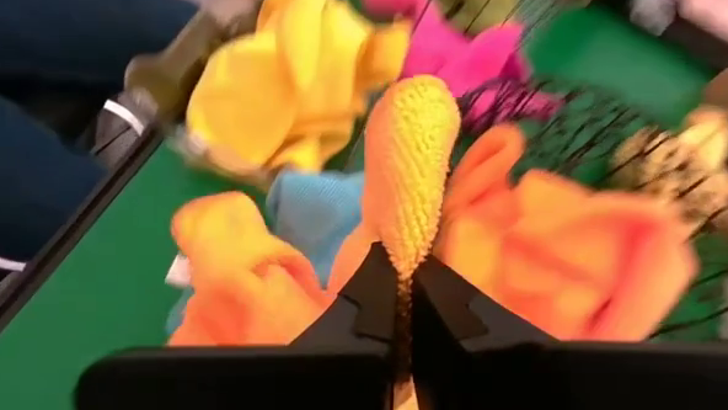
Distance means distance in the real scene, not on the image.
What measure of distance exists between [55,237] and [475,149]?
37.2 centimetres

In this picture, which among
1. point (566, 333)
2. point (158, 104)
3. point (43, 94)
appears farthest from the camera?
point (43, 94)

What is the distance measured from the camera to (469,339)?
0.060m

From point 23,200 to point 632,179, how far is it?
2.141ft

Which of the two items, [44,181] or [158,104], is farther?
[44,181]

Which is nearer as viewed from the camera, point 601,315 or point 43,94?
point 601,315

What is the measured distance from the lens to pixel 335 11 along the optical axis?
1.034 ft

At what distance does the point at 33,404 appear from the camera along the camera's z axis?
0.920ft

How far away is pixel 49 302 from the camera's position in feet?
0.998

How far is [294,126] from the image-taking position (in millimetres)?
328

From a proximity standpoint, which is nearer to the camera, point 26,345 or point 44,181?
point 26,345

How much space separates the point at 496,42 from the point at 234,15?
0.256 m

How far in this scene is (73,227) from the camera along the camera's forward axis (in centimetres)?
32.5

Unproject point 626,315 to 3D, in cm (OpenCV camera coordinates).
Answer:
(18.0, 7.6, 27.6)

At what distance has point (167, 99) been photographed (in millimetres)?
322

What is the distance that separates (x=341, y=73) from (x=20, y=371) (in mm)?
329

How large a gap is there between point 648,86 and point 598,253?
385mm

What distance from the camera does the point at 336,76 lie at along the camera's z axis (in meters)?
0.316

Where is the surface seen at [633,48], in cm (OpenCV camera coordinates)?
(37.3, -21.6, 55.4)

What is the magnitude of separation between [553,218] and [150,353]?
29.4 cm

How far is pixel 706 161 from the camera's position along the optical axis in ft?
1.425

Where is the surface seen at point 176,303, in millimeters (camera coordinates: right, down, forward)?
(-154, 81, 322)

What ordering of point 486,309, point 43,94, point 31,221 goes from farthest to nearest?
point 43,94
point 31,221
point 486,309
